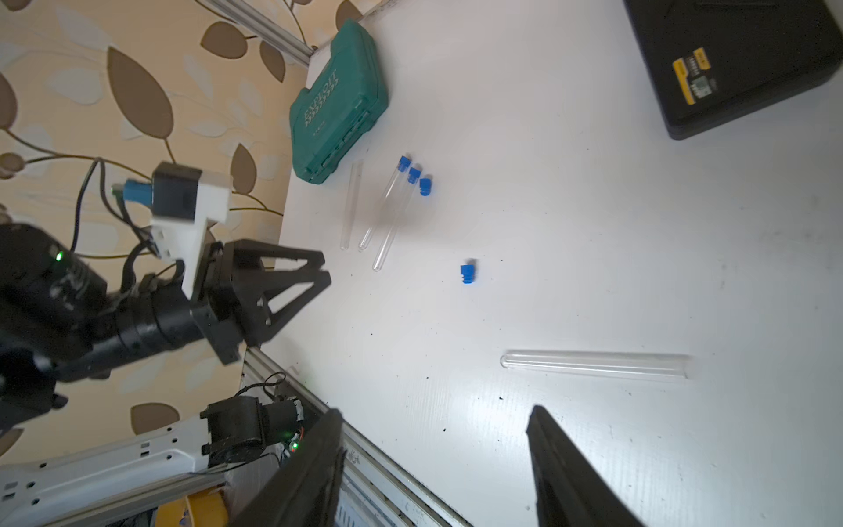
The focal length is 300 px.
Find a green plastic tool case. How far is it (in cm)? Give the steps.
Position in the image: (335, 110)
Edges: (296, 174), (375, 48)
Apparent span = √((375 - 296)² + (174 - 48)²) = 149 px
Real span ≈ 26.3 cm
Depth = focal length × real span / apparent span = 300 × 26.3 / 149 = 53.0 cm
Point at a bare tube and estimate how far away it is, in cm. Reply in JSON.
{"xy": [654, 366], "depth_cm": 23.5}
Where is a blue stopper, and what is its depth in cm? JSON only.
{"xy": [426, 183], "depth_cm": 41.7}
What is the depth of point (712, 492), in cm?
20.6
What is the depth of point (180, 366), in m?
0.69
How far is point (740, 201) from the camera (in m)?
0.22
